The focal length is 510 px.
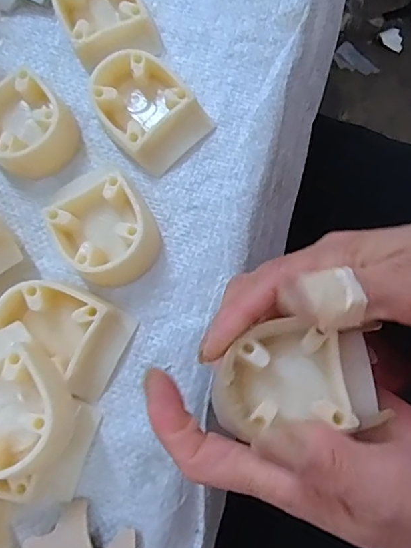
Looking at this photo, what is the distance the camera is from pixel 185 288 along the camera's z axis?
10.69 inches

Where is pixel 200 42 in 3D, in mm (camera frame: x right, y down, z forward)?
(-2, -135, 292)

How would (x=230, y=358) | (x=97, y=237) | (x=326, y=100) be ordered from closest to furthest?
(x=230, y=358) → (x=97, y=237) → (x=326, y=100)

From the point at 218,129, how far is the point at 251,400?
0.501 feet

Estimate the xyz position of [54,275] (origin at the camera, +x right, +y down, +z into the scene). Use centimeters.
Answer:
(-7.7, 0.0, 28.4)

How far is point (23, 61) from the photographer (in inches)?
12.03

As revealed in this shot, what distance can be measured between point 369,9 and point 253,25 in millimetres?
934

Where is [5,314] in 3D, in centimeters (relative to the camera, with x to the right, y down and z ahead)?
(-9.3, 1.8, 26.0)

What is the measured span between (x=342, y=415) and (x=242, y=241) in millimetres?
115

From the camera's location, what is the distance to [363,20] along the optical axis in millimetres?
1043

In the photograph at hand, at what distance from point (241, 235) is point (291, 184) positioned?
0.247 ft

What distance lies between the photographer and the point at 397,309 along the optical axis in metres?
0.19

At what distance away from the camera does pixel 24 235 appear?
0.29 meters

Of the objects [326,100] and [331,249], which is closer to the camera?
[331,249]

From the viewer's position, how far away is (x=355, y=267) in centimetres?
19.3

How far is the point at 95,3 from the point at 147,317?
7.18 inches

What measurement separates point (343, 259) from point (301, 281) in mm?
26

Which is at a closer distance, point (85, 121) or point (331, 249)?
point (331, 249)

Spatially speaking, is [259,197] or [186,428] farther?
[259,197]

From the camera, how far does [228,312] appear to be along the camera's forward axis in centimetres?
19.7

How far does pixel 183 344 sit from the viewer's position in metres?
0.27

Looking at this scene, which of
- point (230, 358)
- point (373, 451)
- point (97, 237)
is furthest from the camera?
point (97, 237)

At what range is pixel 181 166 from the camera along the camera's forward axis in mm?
283
